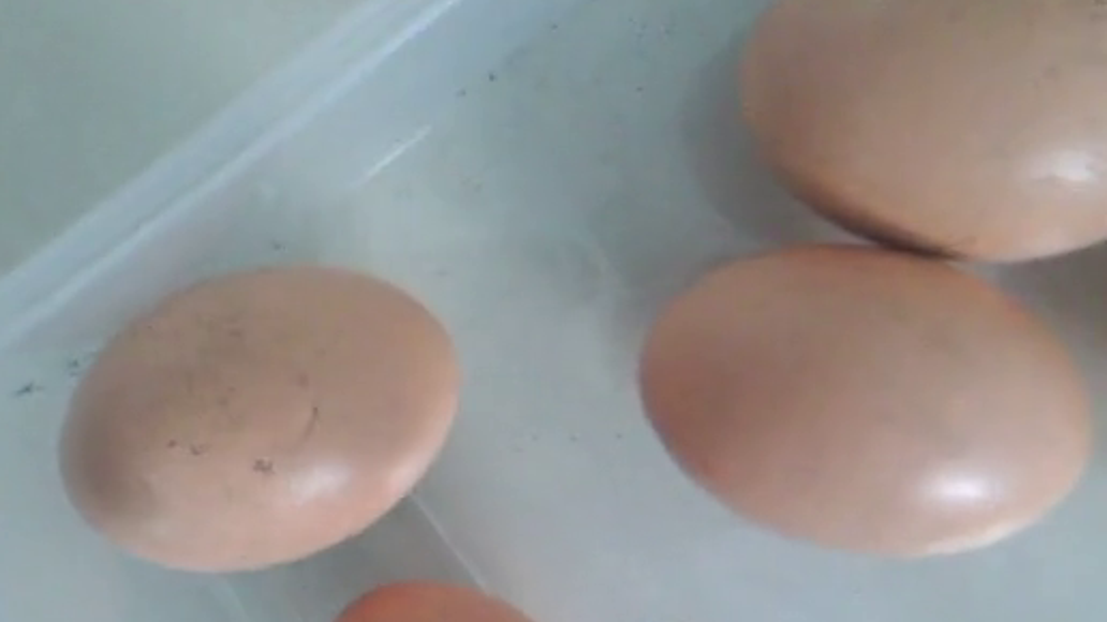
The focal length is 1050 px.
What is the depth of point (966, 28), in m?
0.129
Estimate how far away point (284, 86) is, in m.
0.175
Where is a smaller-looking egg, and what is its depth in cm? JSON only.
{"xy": [271, 408], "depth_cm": 13.7}
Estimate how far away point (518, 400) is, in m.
0.180
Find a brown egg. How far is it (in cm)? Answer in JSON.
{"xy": [865, 400], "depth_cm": 13.4}
